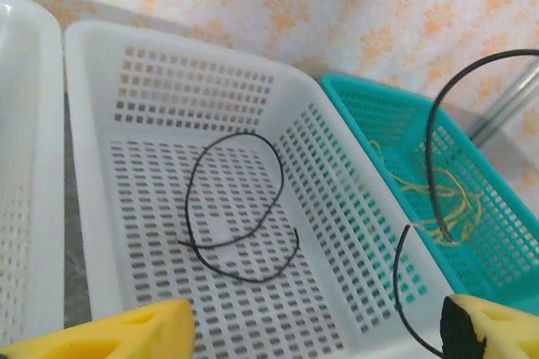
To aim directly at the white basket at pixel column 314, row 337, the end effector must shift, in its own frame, down.
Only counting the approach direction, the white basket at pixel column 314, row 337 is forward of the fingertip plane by 18 centimetres.
